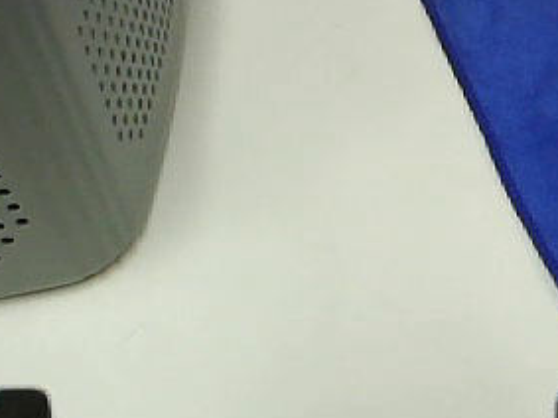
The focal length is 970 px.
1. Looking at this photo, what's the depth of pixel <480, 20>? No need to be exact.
53 cm
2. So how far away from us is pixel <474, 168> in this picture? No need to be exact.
47 cm
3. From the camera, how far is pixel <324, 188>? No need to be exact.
48 cm
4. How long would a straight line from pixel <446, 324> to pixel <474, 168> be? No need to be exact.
9 cm
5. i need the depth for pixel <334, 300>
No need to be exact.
43 cm
